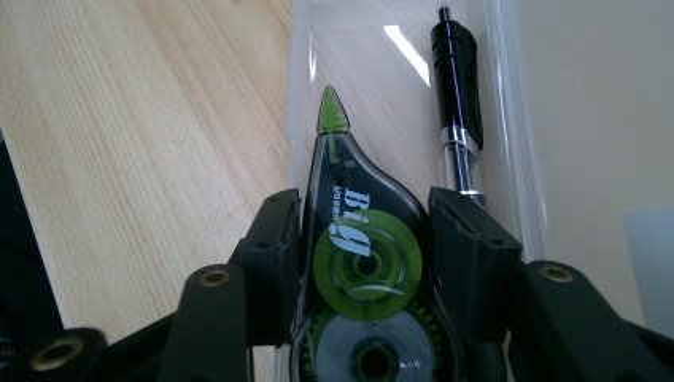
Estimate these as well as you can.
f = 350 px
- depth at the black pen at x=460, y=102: 4.8 inches
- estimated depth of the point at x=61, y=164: 5.9 inches
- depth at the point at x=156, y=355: 2.4 inches
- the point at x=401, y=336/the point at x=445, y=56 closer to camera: the point at x=401, y=336
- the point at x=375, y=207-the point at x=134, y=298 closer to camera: the point at x=375, y=207
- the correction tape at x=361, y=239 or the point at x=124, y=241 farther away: the point at x=124, y=241
